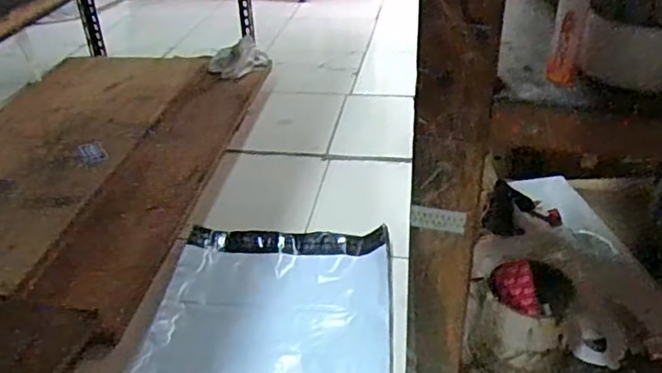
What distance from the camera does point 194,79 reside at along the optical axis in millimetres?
1557

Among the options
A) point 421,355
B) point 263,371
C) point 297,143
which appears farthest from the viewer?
point 297,143

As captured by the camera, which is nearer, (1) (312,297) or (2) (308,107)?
(1) (312,297)

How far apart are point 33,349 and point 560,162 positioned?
793mm

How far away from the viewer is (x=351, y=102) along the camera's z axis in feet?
4.758

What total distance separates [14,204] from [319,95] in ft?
2.405

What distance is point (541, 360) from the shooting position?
1.856 ft

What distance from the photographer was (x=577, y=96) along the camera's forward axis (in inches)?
16.73

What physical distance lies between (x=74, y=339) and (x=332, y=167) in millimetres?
594

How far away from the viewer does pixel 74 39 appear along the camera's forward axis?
1.933 m

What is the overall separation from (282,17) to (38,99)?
0.998 metres

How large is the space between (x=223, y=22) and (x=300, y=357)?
5.252 ft

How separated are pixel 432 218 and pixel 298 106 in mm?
991

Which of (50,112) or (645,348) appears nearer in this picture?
(645,348)

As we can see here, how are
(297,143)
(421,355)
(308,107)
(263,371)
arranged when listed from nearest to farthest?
(421,355), (263,371), (297,143), (308,107)

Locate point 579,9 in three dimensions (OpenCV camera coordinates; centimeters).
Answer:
(17.4, -12.3, 41.0)

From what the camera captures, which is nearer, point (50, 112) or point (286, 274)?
point (286, 274)

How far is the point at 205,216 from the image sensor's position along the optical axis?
1038 millimetres

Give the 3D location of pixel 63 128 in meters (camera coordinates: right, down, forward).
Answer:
(-0.605, -0.131, 1.324)

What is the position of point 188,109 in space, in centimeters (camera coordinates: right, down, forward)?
(-34.7, -18.7, 142.9)

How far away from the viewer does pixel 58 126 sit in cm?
133.1

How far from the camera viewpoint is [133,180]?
3.732 ft

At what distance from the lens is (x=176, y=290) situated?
0.885 metres
